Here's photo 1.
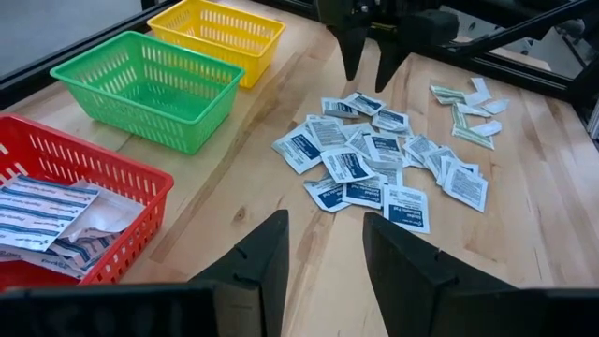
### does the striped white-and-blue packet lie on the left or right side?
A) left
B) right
A

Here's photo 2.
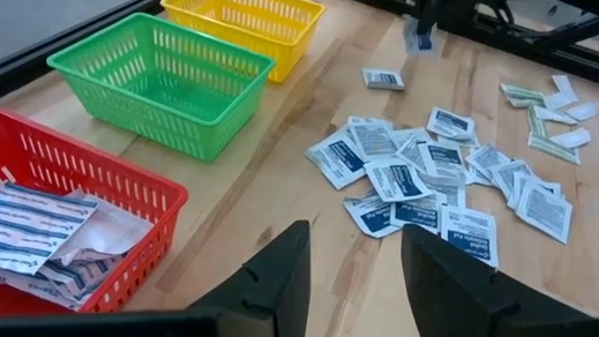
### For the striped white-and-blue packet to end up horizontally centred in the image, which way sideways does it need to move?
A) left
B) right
B

